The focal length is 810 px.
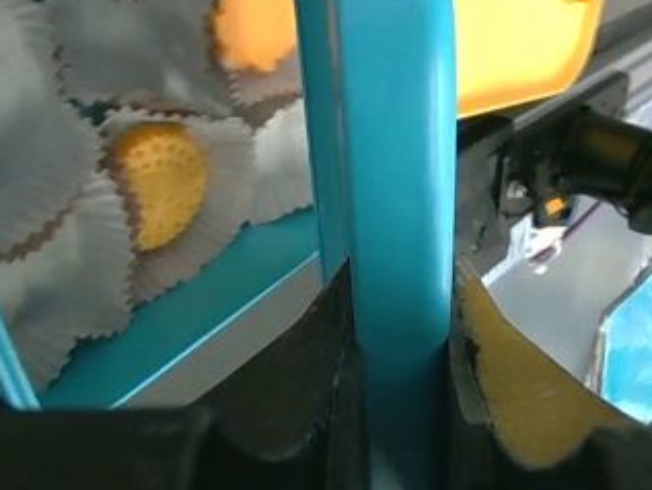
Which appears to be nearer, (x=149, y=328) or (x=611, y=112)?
(x=149, y=328)

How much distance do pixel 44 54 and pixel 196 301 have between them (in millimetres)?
108

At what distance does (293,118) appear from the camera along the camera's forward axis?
32.9 centimetres

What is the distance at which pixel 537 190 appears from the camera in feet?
1.869

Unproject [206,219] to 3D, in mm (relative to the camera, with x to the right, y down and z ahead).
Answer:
(-46, -11, 321)

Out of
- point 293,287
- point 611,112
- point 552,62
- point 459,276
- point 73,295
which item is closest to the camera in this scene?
point 459,276

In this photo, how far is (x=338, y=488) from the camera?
7.7 cm

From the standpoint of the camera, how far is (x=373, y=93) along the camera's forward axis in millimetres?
82

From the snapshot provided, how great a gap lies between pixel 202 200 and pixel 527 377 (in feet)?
0.790

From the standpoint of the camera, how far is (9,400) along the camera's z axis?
237mm

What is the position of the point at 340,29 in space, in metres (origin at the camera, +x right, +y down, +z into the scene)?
(0.001, -0.022, 0.080)

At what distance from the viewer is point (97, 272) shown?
28.3 centimetres

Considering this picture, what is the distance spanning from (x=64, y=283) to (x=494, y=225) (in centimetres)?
35.0

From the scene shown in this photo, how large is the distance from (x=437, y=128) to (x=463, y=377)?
0.092 feet

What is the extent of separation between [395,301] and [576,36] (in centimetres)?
50.7

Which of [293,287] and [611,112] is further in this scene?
[611,112]

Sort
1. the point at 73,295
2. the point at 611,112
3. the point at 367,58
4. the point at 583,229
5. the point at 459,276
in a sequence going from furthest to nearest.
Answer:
the point at 583,229 → the point at 611,112 → the point at 73,295 → the point at 459,276 → the point at 367,58

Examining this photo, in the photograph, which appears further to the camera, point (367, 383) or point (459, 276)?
point (459, 276)

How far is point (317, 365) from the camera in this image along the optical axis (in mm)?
95

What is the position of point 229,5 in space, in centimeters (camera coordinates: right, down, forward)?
(-3.5, -8.7, 28.8)

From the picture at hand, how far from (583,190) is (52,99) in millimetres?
433

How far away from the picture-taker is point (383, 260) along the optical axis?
0.092 metres

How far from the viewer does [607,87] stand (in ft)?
2.039
